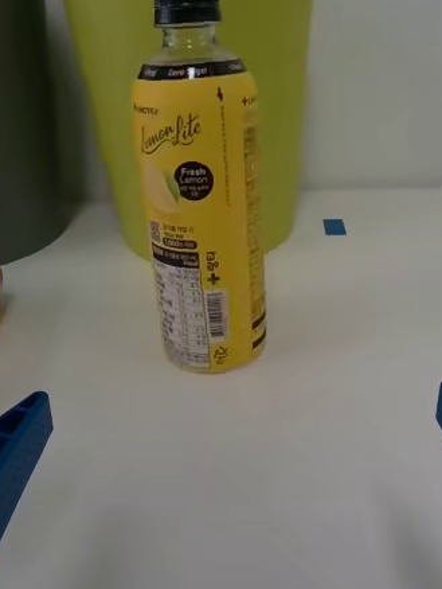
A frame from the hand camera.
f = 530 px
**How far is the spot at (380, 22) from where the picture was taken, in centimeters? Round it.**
48 cm from the camera.

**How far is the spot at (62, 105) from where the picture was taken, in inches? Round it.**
That's 20 in.

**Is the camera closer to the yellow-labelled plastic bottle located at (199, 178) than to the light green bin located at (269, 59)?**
Yes

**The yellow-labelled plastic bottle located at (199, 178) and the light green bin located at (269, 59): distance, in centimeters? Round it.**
16 cm

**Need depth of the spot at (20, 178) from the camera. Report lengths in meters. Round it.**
Maybe 0.44 m.

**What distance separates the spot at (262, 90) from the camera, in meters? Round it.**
0.36 m or so.

